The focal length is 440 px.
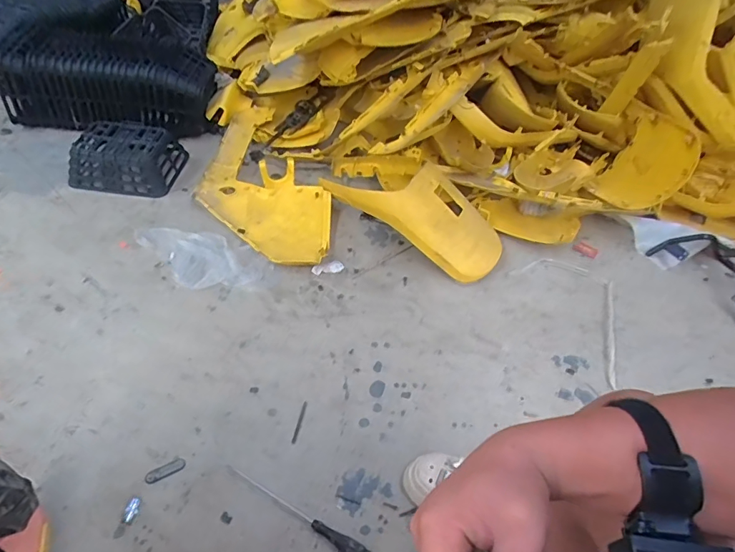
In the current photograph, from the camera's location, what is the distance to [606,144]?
5.741 feet

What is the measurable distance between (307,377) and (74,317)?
0.585 metres

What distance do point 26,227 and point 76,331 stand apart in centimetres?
46.3

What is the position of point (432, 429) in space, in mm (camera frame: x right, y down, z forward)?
(137, 322, 932)

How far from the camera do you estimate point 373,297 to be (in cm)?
119.0

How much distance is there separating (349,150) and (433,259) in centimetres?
63.7

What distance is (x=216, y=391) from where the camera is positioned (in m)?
0.964

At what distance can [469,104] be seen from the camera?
1519mm

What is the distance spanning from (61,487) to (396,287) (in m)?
0.830

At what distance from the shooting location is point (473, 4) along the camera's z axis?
5.034ft

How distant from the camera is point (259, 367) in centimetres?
100.5

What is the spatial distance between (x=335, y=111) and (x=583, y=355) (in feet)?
3.872

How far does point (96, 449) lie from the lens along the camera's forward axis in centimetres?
84.1

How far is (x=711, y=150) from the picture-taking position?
1585mm

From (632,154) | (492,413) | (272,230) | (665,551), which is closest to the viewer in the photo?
(665,551)

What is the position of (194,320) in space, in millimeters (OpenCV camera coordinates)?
(-422, 109, 1080)

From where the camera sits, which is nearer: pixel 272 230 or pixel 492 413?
pixel 492 413

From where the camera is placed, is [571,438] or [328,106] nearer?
[571,438]

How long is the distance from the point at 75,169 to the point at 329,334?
3.259 ft

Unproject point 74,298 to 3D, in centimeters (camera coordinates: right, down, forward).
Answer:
(-73.0, 5.6, 110.3)

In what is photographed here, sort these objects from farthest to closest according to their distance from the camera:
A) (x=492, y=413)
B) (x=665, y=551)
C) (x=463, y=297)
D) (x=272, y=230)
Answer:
(x=272, y=230)
(x=463, y=297)
(x=492, y=413)
(x=665, y=551)

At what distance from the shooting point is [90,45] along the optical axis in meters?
1.543

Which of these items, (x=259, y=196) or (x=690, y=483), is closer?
(x=690, y=483)
